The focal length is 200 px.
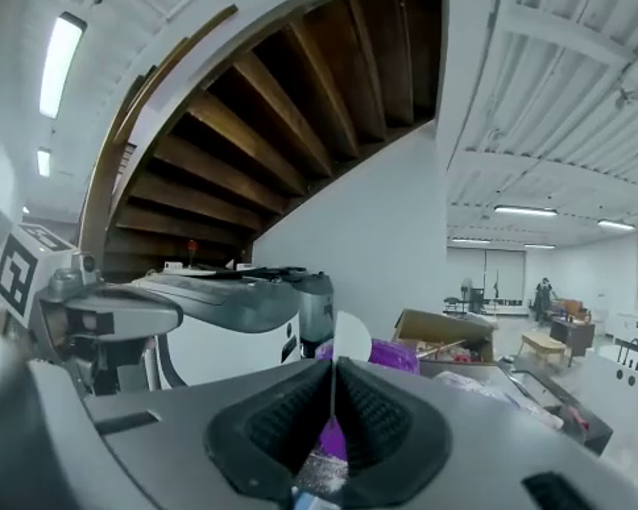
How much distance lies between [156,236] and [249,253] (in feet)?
2.899

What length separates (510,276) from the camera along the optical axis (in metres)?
3.454

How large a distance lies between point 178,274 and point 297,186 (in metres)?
1.182

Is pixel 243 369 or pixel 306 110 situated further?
pixel 306 110

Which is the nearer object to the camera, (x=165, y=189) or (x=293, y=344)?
(x=293, y=344)

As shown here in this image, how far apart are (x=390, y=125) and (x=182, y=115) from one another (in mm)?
1523

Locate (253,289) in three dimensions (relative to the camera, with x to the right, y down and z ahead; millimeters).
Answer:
(-200, 103, 592)

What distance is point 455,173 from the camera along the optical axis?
2.285 m

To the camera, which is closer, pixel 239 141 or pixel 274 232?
pixel 239 141

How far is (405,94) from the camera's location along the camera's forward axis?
1.109 m

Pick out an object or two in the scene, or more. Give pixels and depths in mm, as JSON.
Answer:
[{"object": "purple bowl", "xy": [385, 353], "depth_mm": 323}]

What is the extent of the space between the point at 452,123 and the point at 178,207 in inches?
83.34

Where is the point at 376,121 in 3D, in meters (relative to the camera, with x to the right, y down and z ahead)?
(0.406, -0.995, 1.283)

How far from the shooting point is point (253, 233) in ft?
6.405

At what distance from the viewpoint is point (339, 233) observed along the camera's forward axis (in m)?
1.705

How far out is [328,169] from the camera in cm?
156.6

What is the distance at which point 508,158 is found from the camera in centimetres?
164.3

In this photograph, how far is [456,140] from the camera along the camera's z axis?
1.419 m
